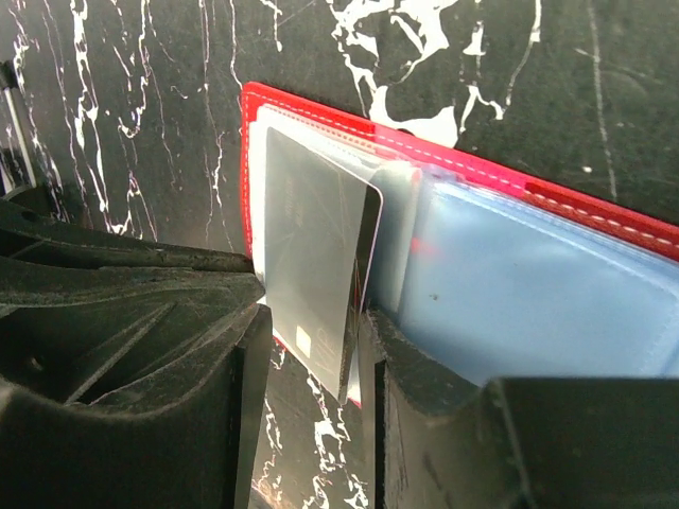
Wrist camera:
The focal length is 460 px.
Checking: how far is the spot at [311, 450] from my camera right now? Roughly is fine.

216 millimeters, roughly.

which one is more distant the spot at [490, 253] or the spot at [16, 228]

Looks like the spot at [16, 228].

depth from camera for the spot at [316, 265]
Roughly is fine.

Its depth is about 153 millimeters.

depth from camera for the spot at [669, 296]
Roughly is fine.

Somewhere near 87 millimeters.

